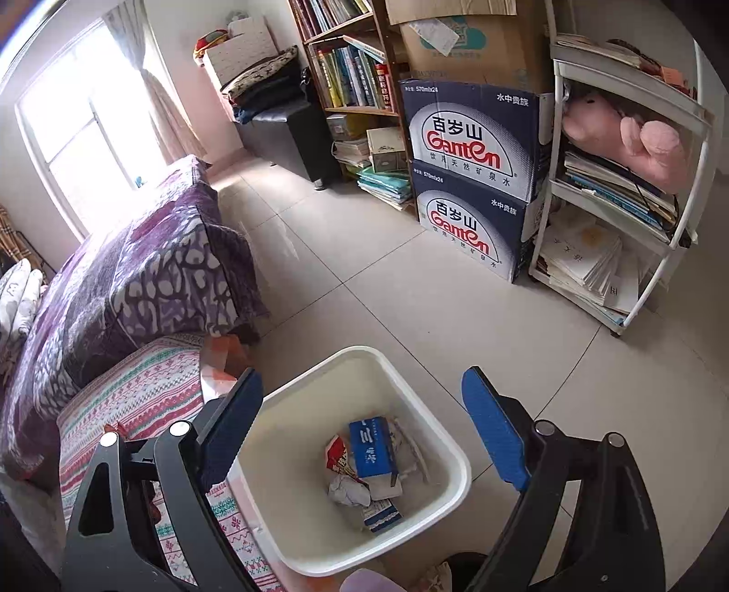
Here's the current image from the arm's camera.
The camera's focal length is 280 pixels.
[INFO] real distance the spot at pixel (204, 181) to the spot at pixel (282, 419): 0.877 meters
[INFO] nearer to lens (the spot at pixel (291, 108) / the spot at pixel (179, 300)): the spot at pixel (179, 300)
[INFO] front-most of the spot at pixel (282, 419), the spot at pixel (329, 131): the spot at pixel (282, 419)
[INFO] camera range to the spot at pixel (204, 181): 0.817 meters
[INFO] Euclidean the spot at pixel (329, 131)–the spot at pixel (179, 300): 0.893 meters
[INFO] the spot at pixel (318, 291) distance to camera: 0.788 meters
